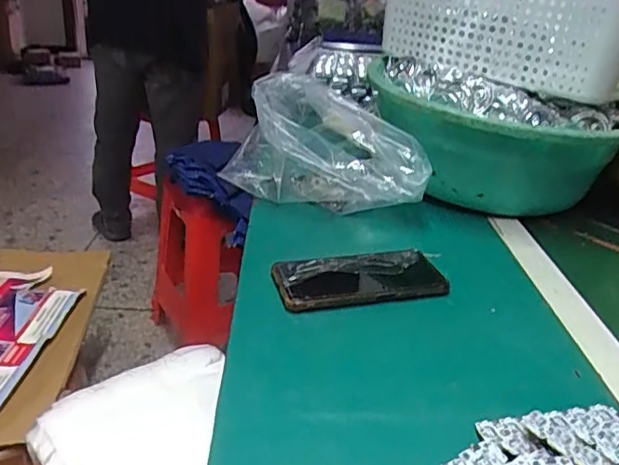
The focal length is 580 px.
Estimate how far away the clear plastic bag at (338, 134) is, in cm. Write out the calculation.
Edges: (254, 103), (432, 173)
Physical span ≈ 23.4 cm
Apparent span = √((432 - 254)² + (173 - 103)²) = 191 px
Distance = focal length × physical span / apparent span = 580 × 23.4 / 191 = 71.1 cm
